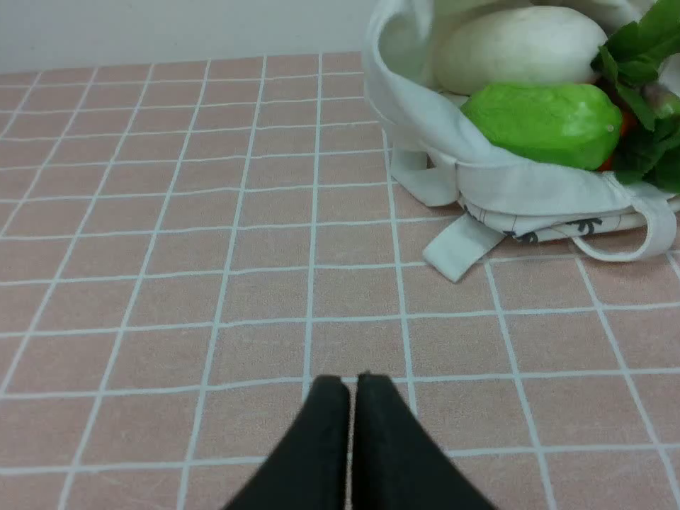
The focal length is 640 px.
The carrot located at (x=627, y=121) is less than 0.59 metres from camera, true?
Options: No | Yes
Yes
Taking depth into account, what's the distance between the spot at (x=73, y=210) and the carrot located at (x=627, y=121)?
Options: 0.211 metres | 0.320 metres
0.320 metres
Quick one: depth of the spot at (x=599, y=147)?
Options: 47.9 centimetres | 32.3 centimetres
32.3 centimetres
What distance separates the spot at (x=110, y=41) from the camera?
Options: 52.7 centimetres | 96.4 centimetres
52.7 centimetres
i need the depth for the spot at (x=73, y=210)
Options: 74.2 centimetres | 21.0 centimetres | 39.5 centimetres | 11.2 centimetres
39.5 centimetres
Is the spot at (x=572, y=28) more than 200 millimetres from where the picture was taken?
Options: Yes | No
Yes
